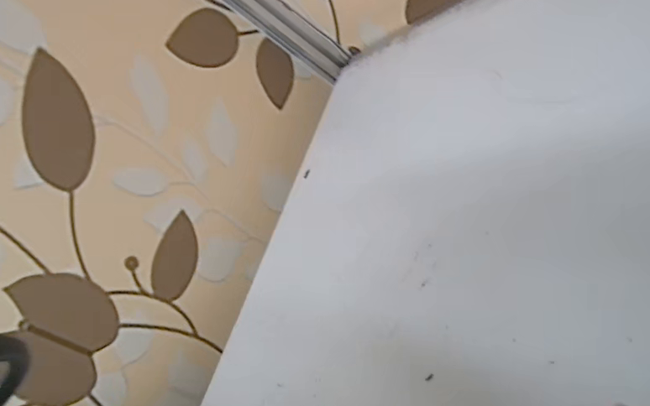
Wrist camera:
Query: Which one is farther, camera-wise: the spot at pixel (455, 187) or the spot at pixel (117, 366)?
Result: the spot at pixel (117, 366)
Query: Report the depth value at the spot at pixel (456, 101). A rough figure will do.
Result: 51cm
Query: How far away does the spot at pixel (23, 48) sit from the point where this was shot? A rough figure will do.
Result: 65cm
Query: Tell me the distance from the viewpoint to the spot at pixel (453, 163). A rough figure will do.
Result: 47cm
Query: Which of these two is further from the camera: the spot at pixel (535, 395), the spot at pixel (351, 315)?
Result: the spot at pixel (351, 315)
